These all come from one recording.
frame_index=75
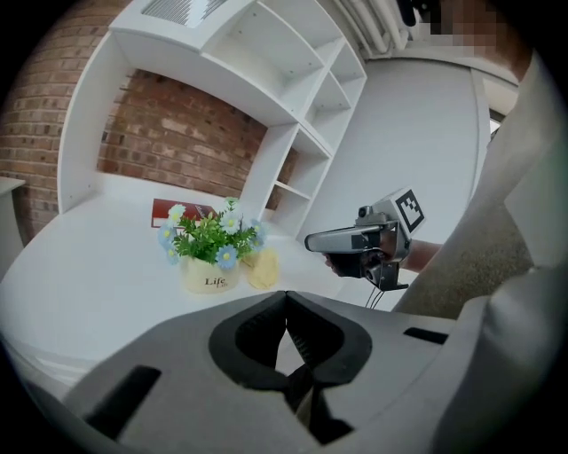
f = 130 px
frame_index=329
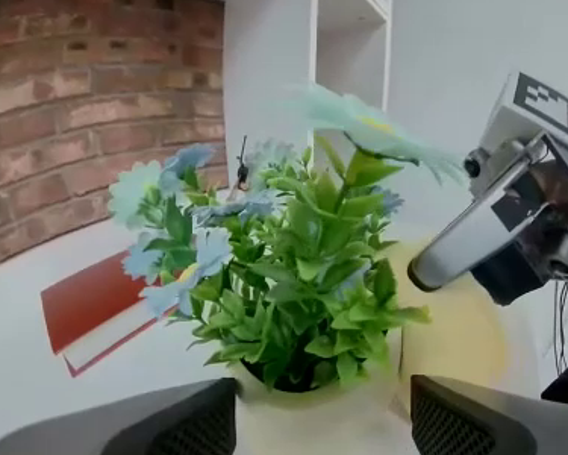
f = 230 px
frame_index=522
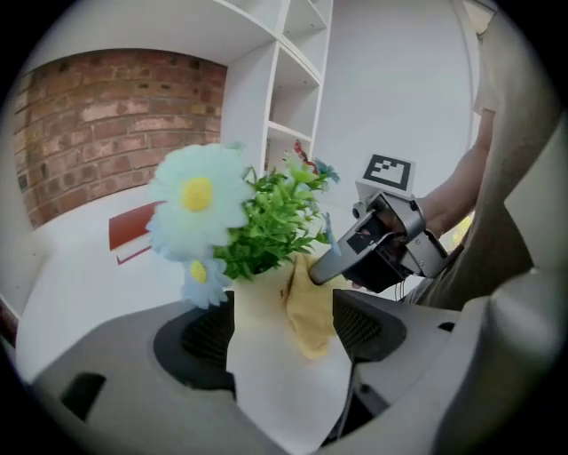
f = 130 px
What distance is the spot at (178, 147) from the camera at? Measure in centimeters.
about 37.3 centimetres

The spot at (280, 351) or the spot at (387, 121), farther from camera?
the spot at (387, 121)

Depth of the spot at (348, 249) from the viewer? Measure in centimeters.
about 13.4 centimetres

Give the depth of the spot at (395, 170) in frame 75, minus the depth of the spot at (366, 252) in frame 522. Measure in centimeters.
59.2 centimetres

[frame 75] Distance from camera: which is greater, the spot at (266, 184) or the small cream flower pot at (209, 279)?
the spot at (266, 184)

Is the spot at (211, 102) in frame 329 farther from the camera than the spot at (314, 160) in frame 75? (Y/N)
N

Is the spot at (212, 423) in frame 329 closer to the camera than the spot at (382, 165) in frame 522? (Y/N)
Y

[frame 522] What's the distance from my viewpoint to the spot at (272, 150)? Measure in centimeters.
about 62.1 centimetres

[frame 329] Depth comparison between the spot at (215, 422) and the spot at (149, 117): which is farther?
the spot at (149, 117)

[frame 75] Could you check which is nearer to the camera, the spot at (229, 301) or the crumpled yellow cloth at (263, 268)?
the spot at (229, 301)

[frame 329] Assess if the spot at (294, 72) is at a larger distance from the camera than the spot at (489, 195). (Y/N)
Y

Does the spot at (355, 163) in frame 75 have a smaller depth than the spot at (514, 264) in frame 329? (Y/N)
N

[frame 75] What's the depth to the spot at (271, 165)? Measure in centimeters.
about 53.4 centimetres

